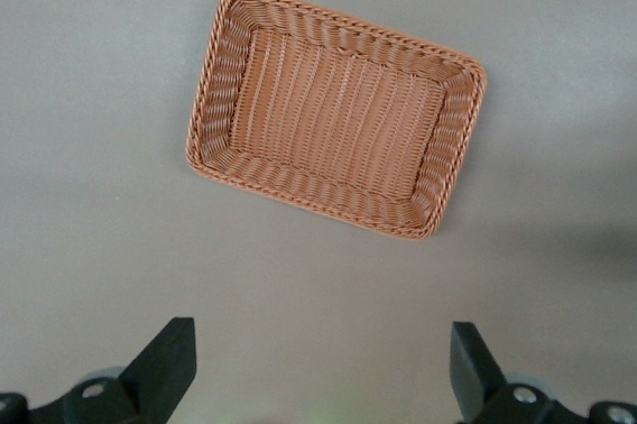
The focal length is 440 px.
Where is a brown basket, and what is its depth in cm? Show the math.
Location: (219, 86)
Edges: (202, 72), (464, 156)
Size in pixels = √((464 − 202)² + (156 − 72)²) = 275 px
Real size ≈ 34.7 cm
Depth = focal length × real size / size in pixels = 440 × 34.7 / 275 = 55.5 cm
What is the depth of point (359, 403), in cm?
69.7
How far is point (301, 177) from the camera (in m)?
0.612
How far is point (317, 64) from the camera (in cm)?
59.6
